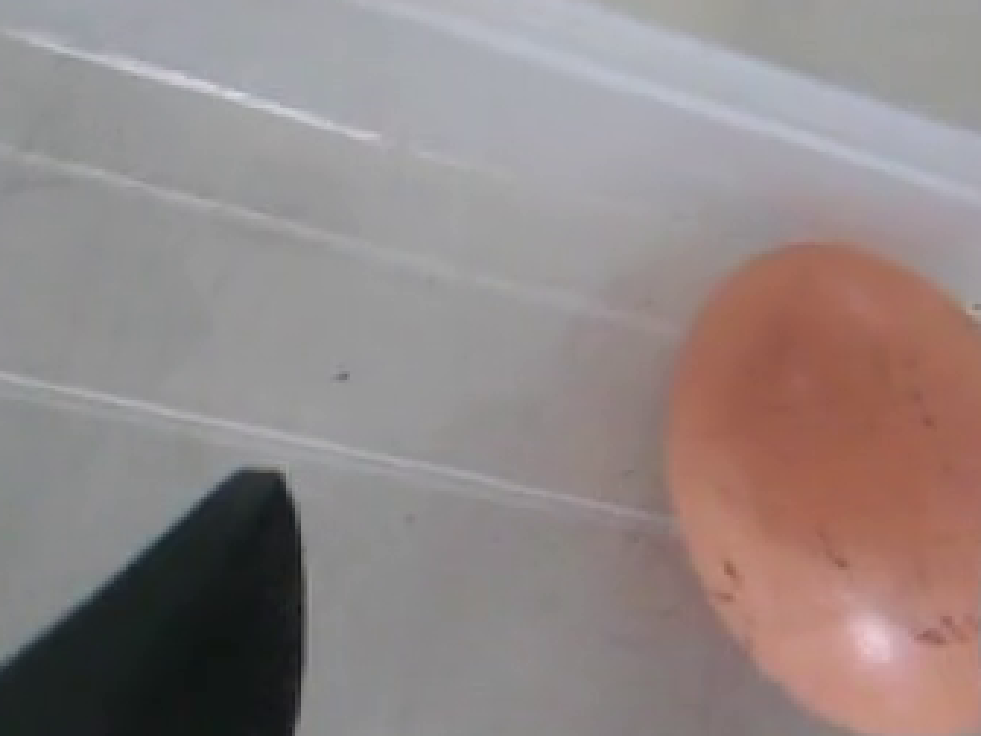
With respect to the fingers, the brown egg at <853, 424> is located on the right.
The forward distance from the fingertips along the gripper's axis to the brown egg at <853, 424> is 3.6 cm.
